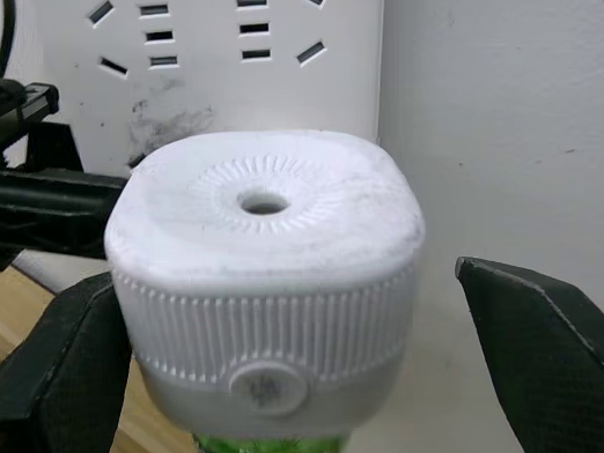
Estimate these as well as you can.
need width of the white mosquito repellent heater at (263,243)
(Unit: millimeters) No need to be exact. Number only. 49
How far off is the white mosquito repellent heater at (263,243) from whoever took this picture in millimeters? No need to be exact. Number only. 71
